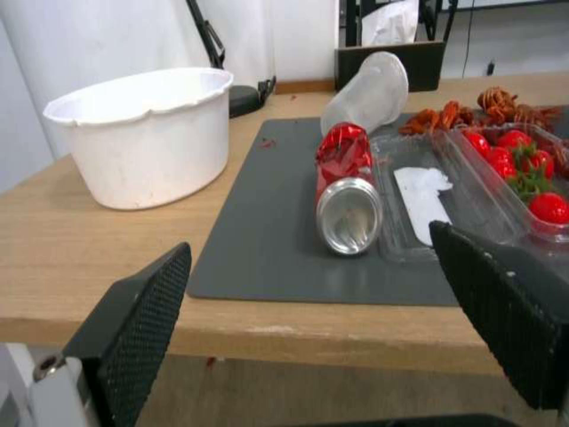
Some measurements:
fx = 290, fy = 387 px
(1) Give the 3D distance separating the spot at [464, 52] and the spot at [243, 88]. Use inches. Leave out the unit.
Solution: 102.4
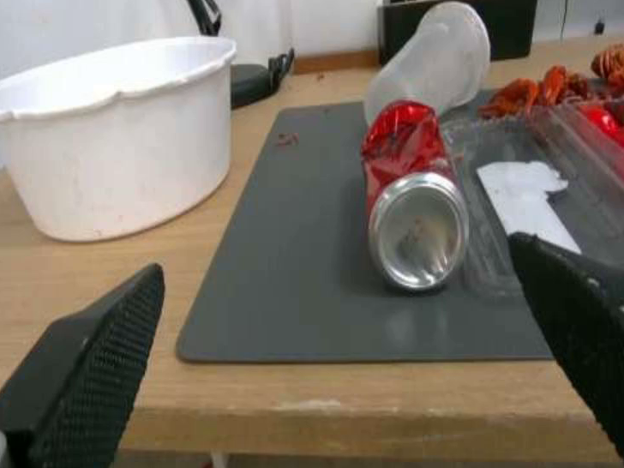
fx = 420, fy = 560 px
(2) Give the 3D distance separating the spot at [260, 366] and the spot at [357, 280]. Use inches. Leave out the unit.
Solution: 3.0
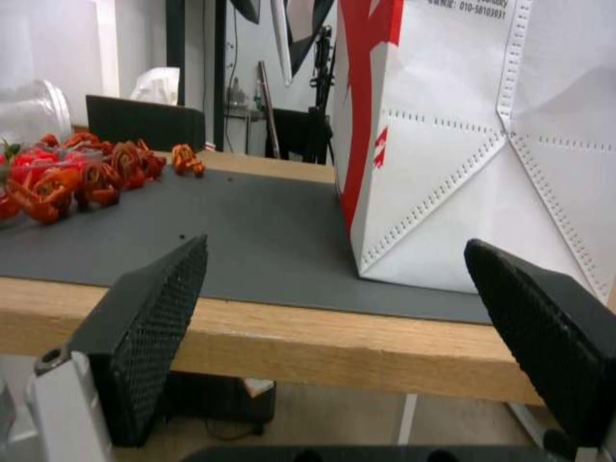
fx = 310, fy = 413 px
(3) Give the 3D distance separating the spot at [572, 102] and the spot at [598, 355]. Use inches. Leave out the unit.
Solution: 8.4
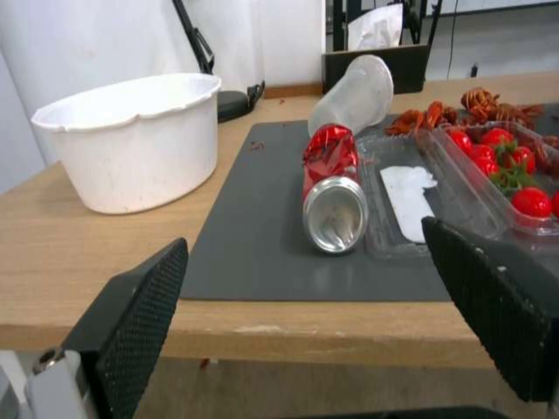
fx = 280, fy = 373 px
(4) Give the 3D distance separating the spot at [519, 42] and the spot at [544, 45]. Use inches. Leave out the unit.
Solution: 8.4
